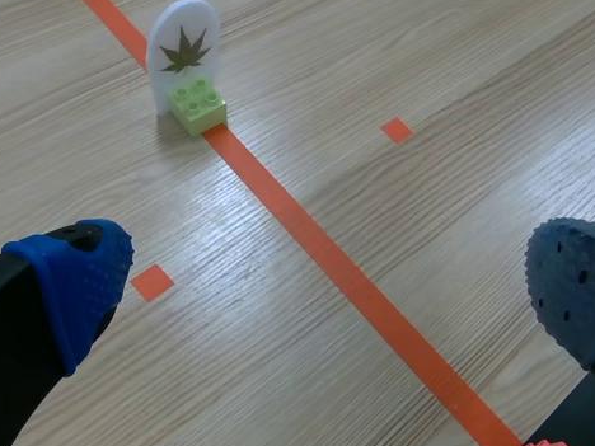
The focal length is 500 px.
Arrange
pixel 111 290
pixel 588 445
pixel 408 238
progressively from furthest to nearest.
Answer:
pixel 408 238
pixel 588 445
pixel 111 290

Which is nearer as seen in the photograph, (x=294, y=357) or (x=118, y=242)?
(x=118, y=242)

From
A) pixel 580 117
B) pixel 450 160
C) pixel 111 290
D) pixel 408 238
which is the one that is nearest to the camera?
pixel 111 290

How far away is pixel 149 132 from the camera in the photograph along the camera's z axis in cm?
37.6

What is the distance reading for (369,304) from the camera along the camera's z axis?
1.039 ft

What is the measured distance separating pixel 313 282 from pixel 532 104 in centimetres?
25.0

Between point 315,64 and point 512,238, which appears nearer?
point 512,238

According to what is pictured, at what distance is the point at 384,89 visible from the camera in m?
0.415

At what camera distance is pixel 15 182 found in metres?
0.346

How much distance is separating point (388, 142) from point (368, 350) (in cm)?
16.4

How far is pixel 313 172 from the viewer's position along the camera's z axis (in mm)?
367

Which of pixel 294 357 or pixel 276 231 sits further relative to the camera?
pixel 276 231

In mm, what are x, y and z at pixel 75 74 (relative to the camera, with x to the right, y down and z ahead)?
(-181, -121, 401)

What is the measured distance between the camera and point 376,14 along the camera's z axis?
0.465 meters

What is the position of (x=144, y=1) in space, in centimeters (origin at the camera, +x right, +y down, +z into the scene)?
(-14.1, -20.3, 45.3)

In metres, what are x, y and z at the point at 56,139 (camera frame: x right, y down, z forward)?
(-0.179, -0.062, 0.367)

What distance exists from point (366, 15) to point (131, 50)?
0.704ft

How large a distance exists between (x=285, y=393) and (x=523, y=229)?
20.2cm

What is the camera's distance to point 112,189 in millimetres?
348

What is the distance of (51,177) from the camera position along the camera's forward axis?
13.78 inches

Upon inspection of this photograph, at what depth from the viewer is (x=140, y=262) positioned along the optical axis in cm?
32.1

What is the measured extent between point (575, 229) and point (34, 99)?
0.401 m

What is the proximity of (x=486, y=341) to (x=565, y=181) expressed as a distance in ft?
0.498
